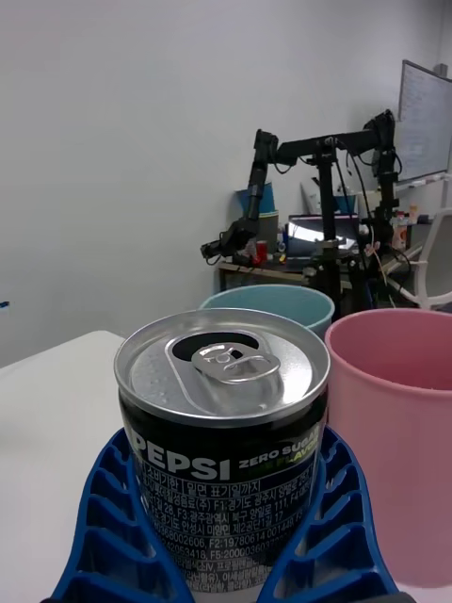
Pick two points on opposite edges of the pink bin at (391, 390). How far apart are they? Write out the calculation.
Physical size ≈ 25.1 cm
Opposite edges: (388, 310), (388, 566)
Size in the image = 566 − 310 = 256 px
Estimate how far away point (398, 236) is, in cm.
193.7
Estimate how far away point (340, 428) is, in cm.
34.5
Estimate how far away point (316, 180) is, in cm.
261.3
